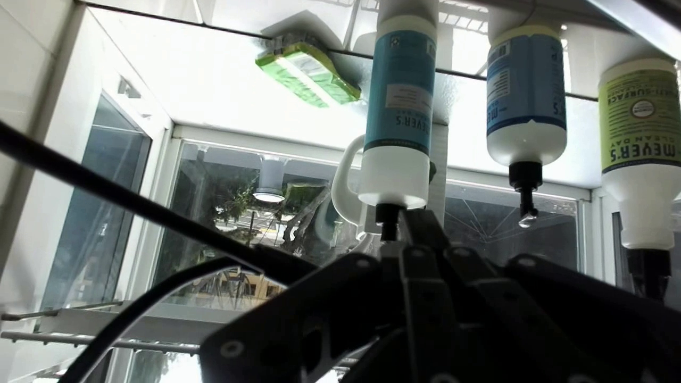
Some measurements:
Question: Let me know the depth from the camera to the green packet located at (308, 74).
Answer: 43.1 cm

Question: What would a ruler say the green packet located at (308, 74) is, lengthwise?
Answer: 12.2 cm

